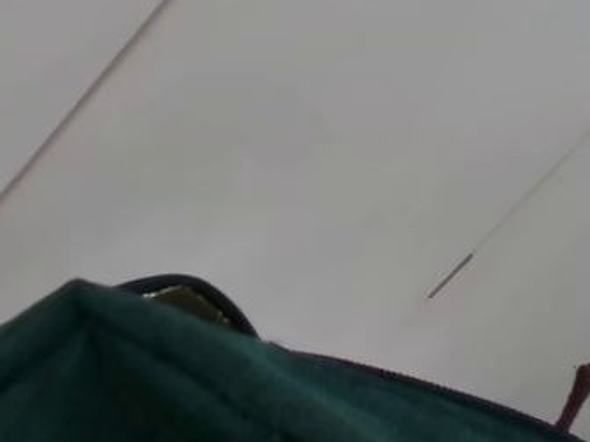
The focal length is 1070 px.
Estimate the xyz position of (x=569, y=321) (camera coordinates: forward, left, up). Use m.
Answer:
(0.920, -0.238, -0.088)

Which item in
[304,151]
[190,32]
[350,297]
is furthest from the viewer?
[350,297]

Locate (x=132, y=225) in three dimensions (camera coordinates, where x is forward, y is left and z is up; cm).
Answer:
(50.8, 7.6, -0.2)

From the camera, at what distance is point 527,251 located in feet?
2.52

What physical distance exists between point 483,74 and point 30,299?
0.26m

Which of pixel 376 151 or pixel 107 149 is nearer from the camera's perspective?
pixel 107 149

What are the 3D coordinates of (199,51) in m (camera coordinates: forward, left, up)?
(0.449, 0.040, 0.071)

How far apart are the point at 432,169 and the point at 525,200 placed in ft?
0.40

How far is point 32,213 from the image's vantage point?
18.37 inches

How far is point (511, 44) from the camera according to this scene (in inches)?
22.34

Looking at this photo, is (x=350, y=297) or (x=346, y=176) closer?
(x=346, y=176)

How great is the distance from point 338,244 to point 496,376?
35.4cm

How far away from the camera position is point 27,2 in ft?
1.27

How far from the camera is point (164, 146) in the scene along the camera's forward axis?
480 mm

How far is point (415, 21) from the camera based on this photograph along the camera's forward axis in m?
0.51

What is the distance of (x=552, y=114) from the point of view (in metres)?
0.65

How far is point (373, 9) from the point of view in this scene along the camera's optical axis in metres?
0.49

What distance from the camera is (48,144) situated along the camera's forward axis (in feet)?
1.45

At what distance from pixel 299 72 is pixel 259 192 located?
7.6 cm

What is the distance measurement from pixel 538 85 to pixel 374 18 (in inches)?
6.19

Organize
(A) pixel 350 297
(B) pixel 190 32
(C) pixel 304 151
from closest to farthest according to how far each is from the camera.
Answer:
(B) pixel 190 32
(C) pixel 304 151
(A) pixel 350 297

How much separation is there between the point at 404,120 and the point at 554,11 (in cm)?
9.9
